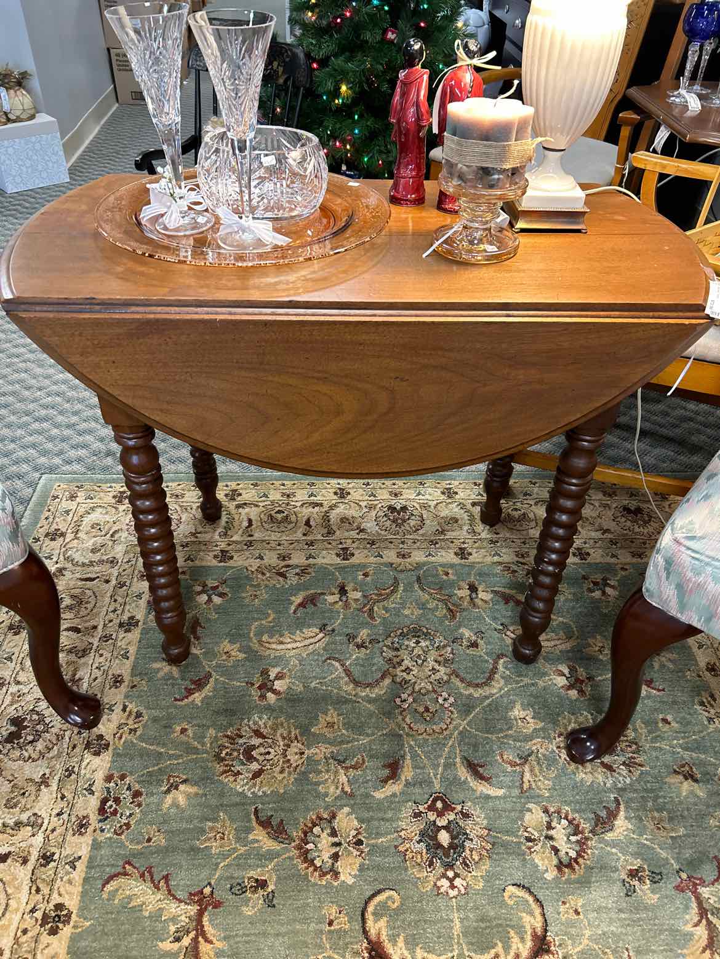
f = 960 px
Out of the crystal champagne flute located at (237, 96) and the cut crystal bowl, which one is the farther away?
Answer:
The cut crystal bowl
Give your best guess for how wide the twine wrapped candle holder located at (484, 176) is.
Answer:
0.10 metres
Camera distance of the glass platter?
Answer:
1.15 metres
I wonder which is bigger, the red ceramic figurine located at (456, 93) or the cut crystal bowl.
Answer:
The red ceramic figurine
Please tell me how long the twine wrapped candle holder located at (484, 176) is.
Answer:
0.19 metres
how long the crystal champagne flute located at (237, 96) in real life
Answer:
0.28 metres
